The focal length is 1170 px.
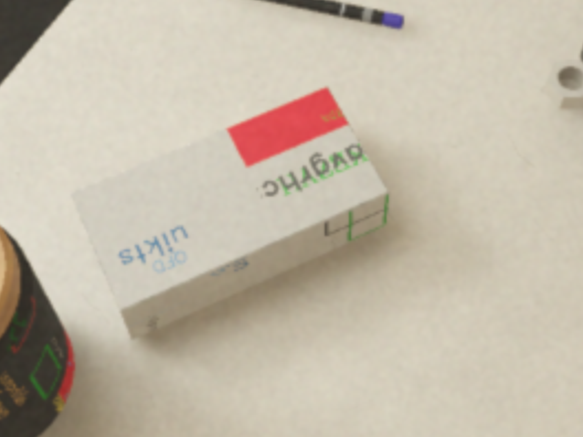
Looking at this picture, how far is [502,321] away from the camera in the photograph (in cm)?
47.2

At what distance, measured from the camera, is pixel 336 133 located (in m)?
0.475

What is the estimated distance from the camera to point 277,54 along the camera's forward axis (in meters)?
0.530

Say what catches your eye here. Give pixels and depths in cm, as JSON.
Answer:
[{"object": "box", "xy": [230, 210], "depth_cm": 46.1}]

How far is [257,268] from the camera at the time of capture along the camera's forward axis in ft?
1.533

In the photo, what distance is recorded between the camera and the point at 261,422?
457 mm

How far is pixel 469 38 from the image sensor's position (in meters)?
0.532

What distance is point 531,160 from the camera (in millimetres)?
504

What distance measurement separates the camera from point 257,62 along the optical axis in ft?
1.734
